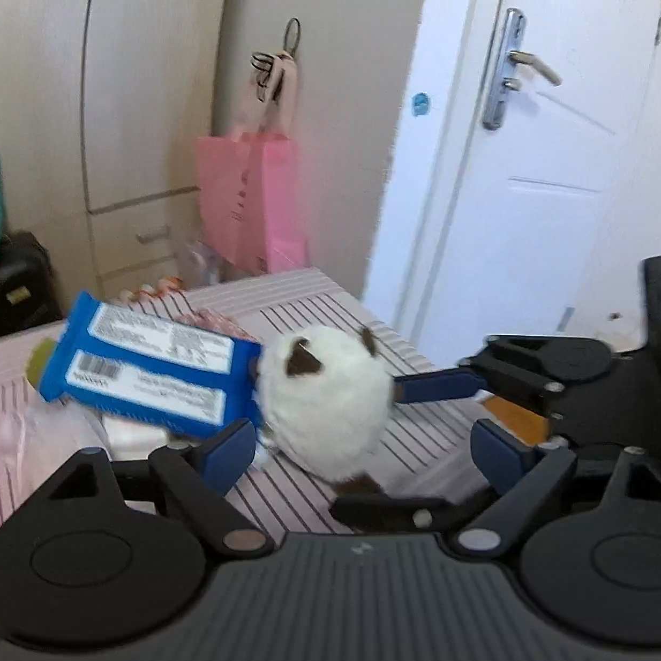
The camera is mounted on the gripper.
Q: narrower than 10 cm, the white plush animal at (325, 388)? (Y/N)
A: Y
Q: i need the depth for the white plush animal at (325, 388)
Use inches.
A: 7.8 in
